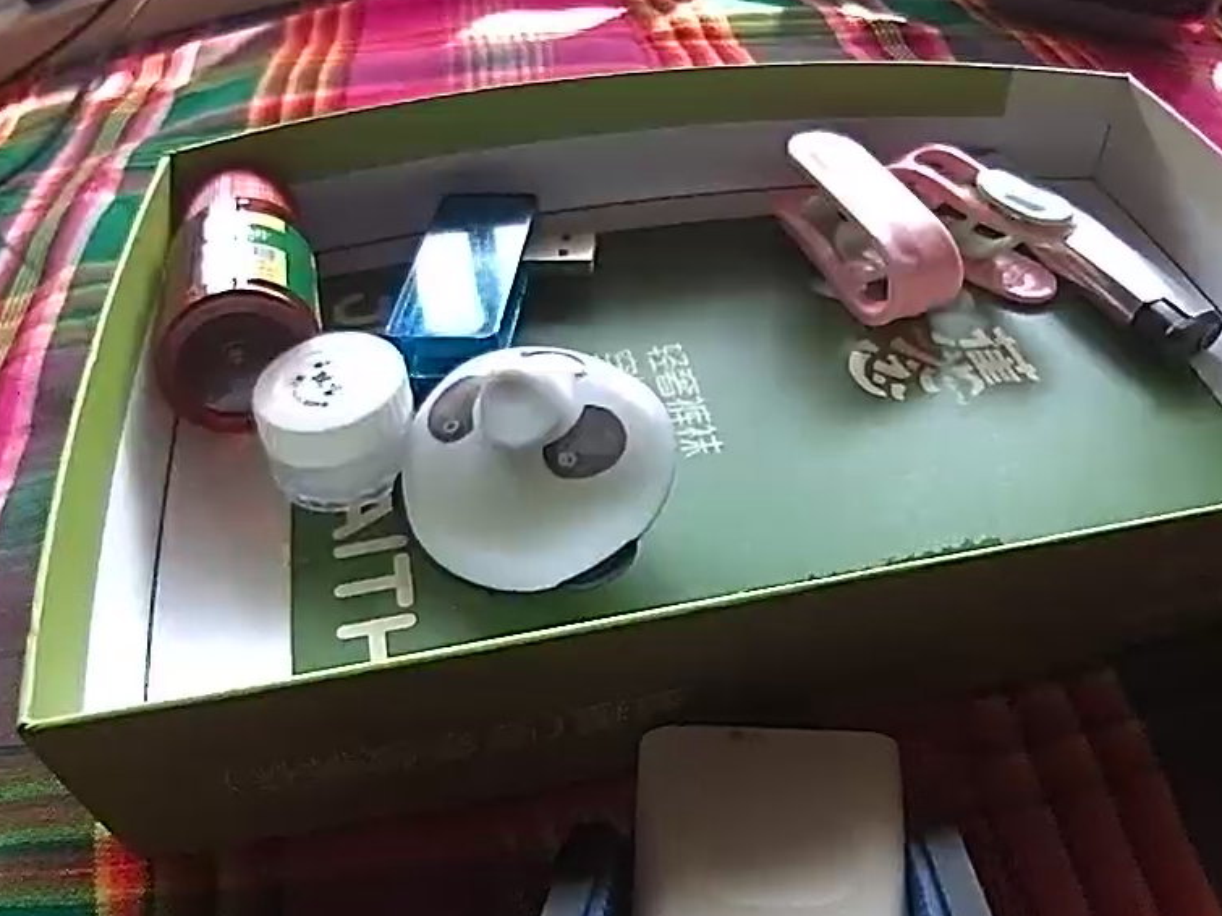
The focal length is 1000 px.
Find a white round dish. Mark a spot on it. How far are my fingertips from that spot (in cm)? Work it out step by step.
Where the fingertips would meet: at (753, 856), depth ≈ 13.1 cm
White round dish: at (539, 470), depth ≈ 14.3 cm
Ahead = object depth − fingertip depth = 14.3 − 13.1 = 1.2 cm
Right of the fingertips ≈ -3.1 cm
Down from the fingertips ≈ -5.3 cm
Straight-line distance = √(ahead² + right² + down²) = √(1.2² + (-3.1)² + (-5.3)²) = 6.3 cm
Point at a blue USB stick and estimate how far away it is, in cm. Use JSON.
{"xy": [466, 274], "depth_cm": 17.6}
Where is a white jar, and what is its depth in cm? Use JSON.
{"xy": [332, 416], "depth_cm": 14.4}
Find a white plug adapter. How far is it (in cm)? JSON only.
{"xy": [766, 903], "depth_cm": 10.9}
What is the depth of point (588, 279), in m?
0.202
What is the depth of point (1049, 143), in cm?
23.9
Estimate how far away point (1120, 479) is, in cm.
18.0
